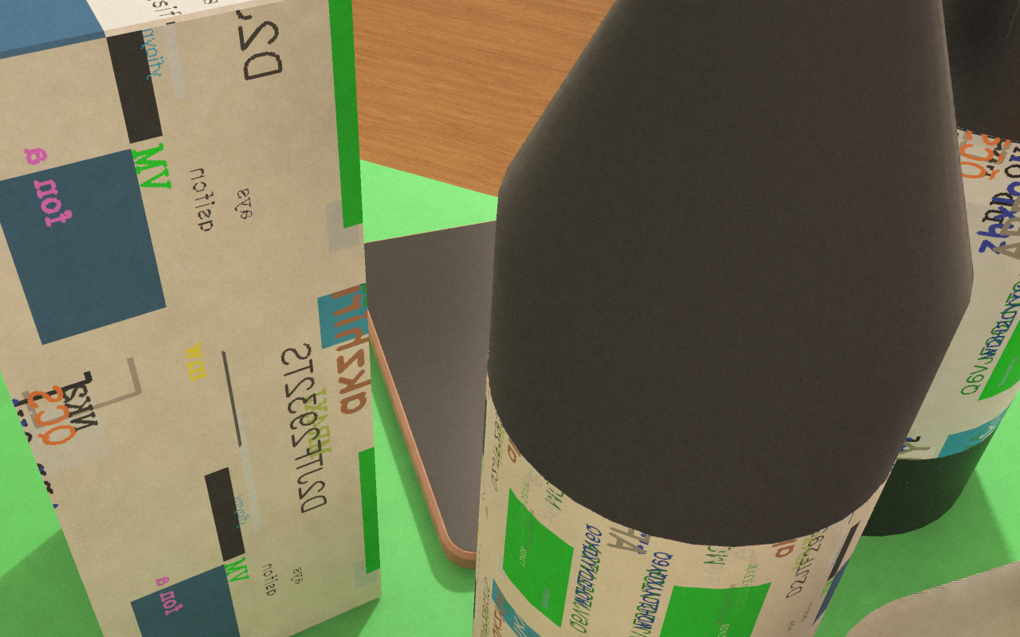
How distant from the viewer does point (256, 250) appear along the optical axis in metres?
0.225

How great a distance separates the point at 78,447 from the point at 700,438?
5.59 inches

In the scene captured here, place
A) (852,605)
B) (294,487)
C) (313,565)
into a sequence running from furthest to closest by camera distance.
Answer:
(852,605)
(313,565)
(294,487)

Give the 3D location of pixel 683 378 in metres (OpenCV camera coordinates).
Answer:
(0.024, 0.008, 0.152)

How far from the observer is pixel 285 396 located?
257 mm

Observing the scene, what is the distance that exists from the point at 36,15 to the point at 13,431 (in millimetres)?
230

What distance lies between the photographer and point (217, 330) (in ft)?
0.767

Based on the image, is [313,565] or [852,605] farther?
[852,605]

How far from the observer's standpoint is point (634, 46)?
0.147 metres

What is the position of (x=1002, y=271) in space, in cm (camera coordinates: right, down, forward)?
(12.6, -1.2, 28.2)

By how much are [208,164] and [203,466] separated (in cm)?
8.4

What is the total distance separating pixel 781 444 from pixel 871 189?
1.54 inches

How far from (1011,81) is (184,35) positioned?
177 millimetres

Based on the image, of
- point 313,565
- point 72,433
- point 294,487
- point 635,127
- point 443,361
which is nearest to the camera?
point 635,127

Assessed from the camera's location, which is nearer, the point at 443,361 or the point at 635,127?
the point at 635,127

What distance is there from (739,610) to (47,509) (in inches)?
9.76

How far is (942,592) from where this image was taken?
169mm

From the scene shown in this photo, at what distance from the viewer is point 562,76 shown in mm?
2032

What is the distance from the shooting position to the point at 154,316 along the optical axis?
0.223m

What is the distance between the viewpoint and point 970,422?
12.87 inches

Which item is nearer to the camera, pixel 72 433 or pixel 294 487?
pixel 72 433

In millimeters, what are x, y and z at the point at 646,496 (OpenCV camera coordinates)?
(21, 28, 171)

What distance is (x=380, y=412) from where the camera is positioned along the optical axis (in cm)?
38.9
